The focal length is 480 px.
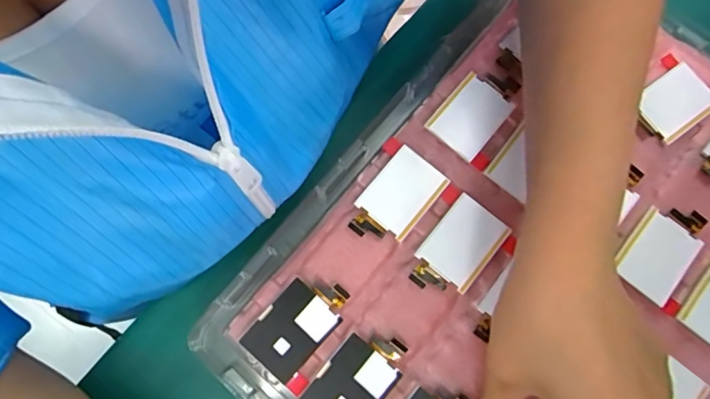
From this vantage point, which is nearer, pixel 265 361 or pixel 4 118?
pixel 4 118

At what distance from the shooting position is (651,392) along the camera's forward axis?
193mm

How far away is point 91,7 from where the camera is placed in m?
0.171

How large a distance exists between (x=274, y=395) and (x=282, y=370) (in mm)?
22

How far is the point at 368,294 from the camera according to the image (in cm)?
26.8

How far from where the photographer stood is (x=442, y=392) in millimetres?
254

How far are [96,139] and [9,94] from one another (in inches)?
1.75

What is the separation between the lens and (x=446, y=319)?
265mm

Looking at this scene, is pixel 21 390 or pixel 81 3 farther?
pixel 21 390

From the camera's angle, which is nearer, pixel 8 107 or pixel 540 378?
pixel 8 107

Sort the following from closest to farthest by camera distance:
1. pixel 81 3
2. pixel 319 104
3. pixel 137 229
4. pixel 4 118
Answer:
pixel 4 118, pixel 81 3, pixel 137 229, pixel 319 104

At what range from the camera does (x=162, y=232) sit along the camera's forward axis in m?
0.201

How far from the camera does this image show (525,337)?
0.682 ft

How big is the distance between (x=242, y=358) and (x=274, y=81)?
6.11 inches

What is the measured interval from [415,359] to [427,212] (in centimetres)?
8.2

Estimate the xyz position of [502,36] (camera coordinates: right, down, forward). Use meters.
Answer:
(0.095, -0.105, 0.306)

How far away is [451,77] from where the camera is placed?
29.4cm

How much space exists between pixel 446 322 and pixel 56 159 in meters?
0.201

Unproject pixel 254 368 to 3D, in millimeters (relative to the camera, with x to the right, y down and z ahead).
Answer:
(-57, 95, 269)

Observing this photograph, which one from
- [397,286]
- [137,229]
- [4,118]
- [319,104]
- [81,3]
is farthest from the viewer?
[397,286]

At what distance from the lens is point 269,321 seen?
25.9 cm

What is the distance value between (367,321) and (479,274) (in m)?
0.068

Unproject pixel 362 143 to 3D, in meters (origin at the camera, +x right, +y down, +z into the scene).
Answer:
(0.005, -0.034, 0.290)
